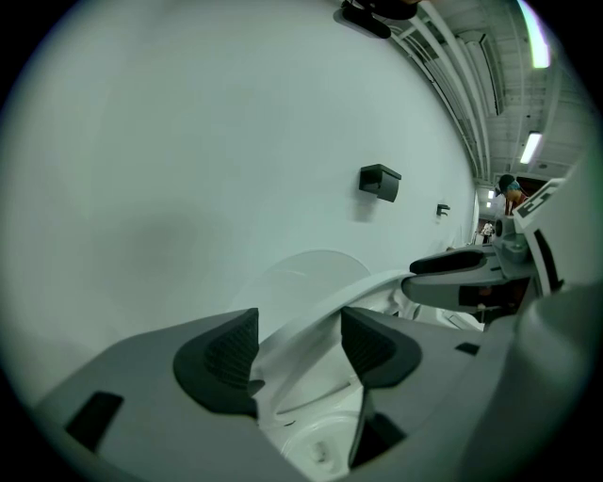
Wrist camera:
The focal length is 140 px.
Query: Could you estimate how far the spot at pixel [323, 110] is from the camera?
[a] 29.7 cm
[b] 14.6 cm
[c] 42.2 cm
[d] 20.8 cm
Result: c
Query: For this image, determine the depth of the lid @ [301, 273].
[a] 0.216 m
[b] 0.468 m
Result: a
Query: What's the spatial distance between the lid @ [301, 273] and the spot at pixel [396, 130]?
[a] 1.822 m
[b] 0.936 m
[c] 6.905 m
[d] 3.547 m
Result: b
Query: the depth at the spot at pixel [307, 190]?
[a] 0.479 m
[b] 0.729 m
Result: a
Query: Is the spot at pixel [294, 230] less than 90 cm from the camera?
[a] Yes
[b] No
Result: a
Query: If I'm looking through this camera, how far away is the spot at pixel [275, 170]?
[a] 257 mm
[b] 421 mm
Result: b
